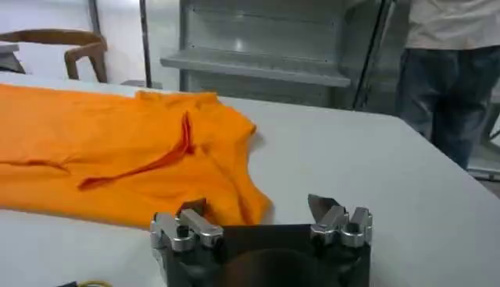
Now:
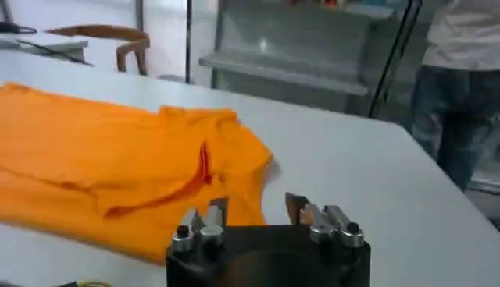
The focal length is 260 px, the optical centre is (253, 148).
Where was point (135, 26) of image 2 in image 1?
[90, 29]
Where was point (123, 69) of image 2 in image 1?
[75, 77]
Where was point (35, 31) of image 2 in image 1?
out of view
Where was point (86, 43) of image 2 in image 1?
[16, 46]
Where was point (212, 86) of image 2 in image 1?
[181, 89]
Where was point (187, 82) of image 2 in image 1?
[149, 86]
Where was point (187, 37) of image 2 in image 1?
[144, 34]
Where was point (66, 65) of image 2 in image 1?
out of view
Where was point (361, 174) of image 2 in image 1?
[367, 191]
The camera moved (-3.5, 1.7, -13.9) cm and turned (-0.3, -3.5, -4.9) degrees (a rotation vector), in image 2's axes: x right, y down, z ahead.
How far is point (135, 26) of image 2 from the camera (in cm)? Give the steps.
In image 1: (90, 29)
Lens distortion: small
Without the rotation = (90, 29) rotated by (0.3, 3.5, 4.9) degrees = (121, 19)
Shift in x = 121 - 135 = -14 px
Pixels from centre = 121 - 253 = -132 px
Depth = (focal length * move right - pixels from centre * move ahead) / shift = (260 * (-3.5) - (-132) * (-13.9)) / (-14) = (-910 - 1834.8) / (-14) = -2744.8 / (-14) = 196.1 cm
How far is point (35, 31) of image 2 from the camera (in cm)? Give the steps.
In image 1: out of view, so can't triangulate
Depth by eye ~ 111.4 cm
